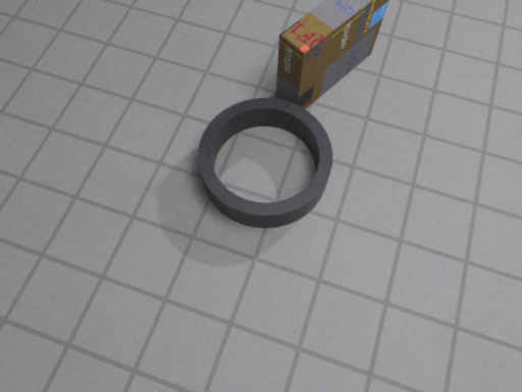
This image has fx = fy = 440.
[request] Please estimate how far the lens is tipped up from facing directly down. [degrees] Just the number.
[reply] 25
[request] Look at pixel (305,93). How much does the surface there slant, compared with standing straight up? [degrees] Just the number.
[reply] 0
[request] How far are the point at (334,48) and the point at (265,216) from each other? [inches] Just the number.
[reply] 5.1
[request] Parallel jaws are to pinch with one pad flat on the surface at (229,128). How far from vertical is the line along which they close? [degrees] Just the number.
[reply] 89
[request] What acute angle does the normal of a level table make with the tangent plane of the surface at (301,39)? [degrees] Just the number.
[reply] 90
